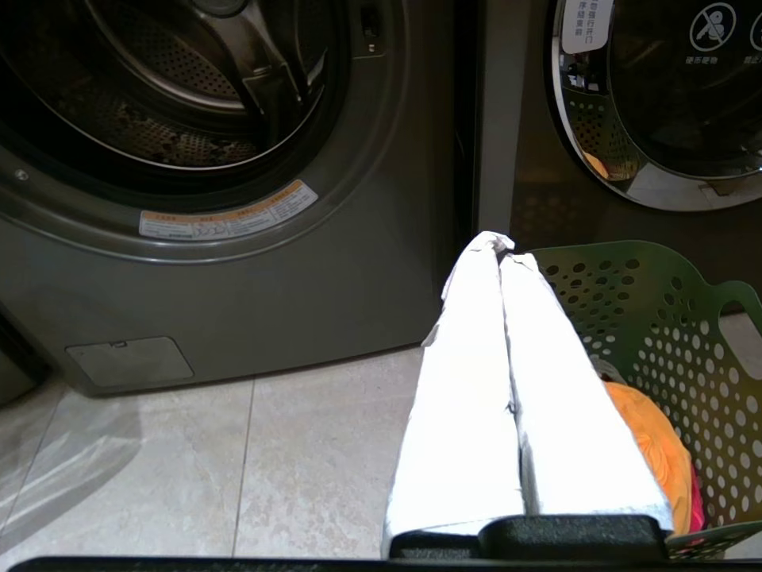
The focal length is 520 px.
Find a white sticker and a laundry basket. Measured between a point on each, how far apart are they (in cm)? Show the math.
White sticker: at (250, 219), depth: about 69.9 cm
Laundry basket: at (642, 304), depth: about 75.2 cm
Difference in the image plane: about 56.2 cm
Depth difference = 75.2 - 69.9 = 5.3 cm
Straight-line distance = sqrt(difference in the image plane^2 + depth difference^2) = sqrt(56.2^2 + 5.3^2) = 56.4 cm
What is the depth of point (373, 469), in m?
0.796
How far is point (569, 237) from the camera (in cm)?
79.2
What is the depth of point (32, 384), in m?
0.869
